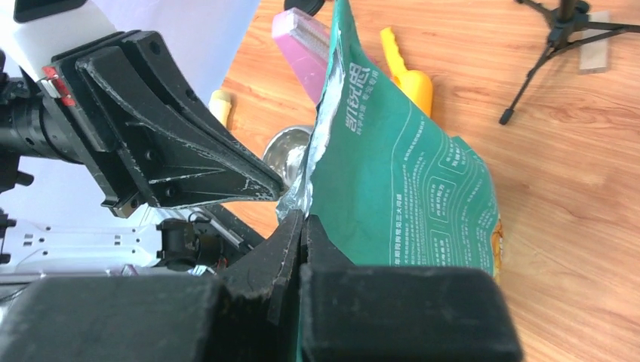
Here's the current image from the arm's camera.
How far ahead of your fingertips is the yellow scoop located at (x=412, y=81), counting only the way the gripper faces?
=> 32.3 centimetres.
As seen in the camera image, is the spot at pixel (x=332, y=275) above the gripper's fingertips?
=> No.
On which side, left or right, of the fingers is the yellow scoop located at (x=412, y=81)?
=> Right.
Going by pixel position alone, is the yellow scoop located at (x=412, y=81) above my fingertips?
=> Yes.
